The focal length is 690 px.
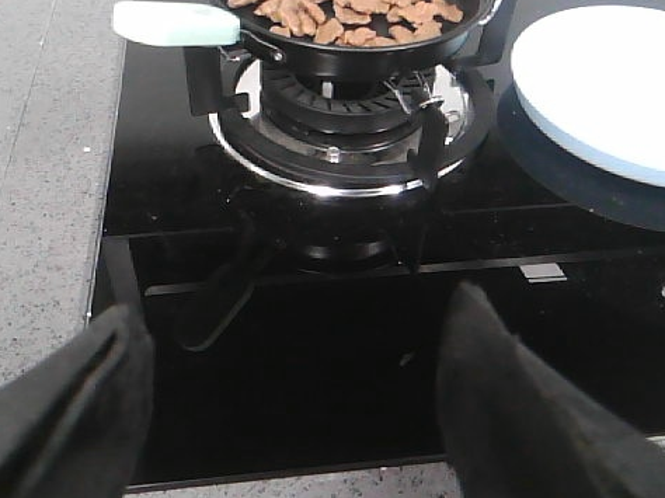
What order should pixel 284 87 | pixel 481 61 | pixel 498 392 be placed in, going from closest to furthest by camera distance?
pixel 498 392, pixel 284 87, pixel 481 61

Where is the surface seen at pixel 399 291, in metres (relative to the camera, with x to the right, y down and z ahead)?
(0.034, 0.021, 0.350)

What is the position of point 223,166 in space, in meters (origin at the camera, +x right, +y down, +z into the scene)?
(-0.065, -0.050, 0.409)

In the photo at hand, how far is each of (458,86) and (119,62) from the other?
241 mm

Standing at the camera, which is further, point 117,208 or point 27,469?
point 117,208

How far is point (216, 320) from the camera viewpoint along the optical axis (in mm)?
334

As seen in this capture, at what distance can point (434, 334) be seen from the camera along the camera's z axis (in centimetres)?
33.4

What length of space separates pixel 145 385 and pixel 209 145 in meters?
0.33

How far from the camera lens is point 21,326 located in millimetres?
331

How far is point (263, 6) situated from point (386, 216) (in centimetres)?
14.6

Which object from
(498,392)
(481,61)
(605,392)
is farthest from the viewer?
(481,61)

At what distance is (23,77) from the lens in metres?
0.47

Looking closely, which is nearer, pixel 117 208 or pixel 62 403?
pixel 62 403

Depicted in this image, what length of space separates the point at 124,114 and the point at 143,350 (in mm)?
365

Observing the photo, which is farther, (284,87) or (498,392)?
(284,87)

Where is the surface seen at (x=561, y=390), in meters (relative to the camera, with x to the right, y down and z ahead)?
(0.029, 0.018, 0.090)

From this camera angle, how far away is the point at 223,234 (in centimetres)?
37.2

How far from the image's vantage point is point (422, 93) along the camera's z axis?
0.37 metres

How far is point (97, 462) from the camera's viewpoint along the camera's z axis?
9.4 cm

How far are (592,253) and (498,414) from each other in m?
0.30

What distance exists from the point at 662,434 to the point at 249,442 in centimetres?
17.6

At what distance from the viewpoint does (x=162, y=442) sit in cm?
29.2

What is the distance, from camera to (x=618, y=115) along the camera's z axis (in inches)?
17.92
